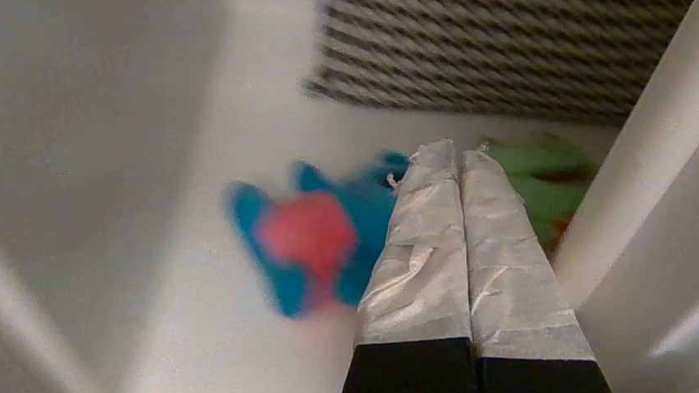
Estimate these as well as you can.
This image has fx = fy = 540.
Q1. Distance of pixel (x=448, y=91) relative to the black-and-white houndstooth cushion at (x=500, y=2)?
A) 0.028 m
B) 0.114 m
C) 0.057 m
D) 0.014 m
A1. B

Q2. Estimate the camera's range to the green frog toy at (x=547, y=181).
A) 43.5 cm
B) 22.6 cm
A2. A

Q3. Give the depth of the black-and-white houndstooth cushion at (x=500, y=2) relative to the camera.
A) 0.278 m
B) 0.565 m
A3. B

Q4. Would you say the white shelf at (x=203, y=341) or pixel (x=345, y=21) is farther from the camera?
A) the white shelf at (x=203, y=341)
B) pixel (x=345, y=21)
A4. B

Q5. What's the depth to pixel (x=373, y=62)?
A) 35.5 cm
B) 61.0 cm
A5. B

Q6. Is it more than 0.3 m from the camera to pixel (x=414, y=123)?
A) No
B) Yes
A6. B

